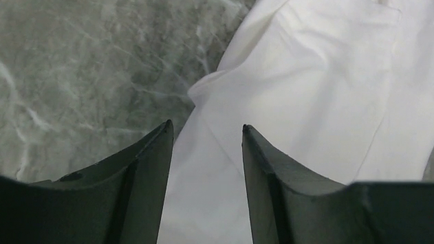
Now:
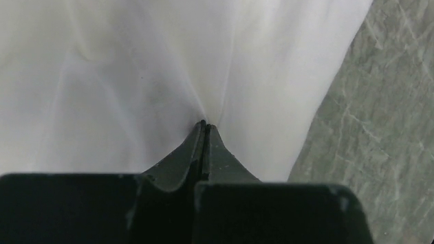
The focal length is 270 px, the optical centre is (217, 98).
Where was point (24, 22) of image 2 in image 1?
[274, 53]
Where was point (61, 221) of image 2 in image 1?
on the gripper
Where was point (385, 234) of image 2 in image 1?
out of view
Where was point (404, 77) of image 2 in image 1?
out of view
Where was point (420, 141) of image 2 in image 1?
out of view
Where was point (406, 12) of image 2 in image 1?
out of view
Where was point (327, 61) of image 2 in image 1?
out of view
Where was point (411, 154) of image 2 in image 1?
out of view
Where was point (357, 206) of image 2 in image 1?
on the gripper
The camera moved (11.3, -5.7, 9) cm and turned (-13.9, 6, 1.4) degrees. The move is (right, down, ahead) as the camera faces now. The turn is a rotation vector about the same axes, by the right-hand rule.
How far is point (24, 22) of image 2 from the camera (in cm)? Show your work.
Match in image 1: (274, 53)
Lens distortion: small
Without the rotation = (274, 53) rotated by (13.9, -6, -1.4) degrees = (246, -18)
Parallax in x = 246 - 24 = 222 px
Pixels from centre = 246 - 217 = 29 px
Depth = (focal length · move right - pixels from centre · move ahead) / parallax = (270 · 11.3 - 29 · 9) / 222 = (3051 - 261) / 222 = 2790 / 222 = 12.6 cm
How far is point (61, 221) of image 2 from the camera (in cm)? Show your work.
Match in image 1: it moves with the camera, so can't triangulate
Depth by eye ≈ 3.0 cm
